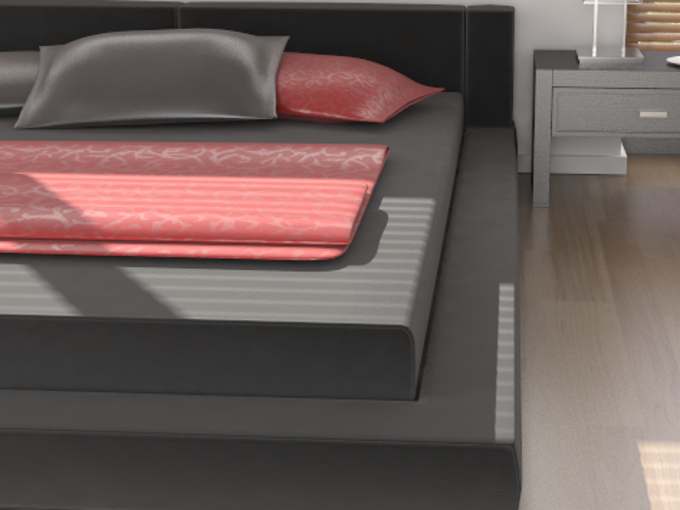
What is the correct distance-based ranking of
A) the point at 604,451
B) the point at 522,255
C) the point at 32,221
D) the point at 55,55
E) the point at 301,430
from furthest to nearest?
the point at 55,55, the point at 522,255, the point at 32,221, the point at 604,451, the point at 301,430

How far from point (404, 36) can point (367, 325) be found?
211cm

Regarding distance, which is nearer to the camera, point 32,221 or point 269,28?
point 32,221

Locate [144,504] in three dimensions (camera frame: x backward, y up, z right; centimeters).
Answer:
(-201, -38, -30)

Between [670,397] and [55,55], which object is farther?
[55,55]

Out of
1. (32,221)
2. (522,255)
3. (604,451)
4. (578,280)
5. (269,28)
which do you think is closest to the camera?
(604,451)

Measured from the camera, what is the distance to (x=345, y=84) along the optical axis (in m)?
3.54

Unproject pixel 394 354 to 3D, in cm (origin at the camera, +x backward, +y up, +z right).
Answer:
(-205, -16, 9)

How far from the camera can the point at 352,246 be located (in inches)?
96.3

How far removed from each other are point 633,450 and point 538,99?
167 centimetres

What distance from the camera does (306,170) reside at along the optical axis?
2919 mm

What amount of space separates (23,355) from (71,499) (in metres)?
0.26

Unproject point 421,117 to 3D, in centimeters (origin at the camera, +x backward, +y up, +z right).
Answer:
(-362, 39, 23)

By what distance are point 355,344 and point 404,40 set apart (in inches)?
83.4

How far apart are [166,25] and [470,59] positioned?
981mm

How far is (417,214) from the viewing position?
8.69ft

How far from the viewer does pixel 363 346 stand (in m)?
2.05

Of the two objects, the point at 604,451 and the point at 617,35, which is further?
the point at 617,35

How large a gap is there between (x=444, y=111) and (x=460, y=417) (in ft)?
6.02

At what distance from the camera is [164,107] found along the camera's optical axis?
348 cm

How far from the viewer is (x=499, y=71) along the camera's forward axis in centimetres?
399

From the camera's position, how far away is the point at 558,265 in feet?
10.8

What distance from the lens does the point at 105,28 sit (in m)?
4.11
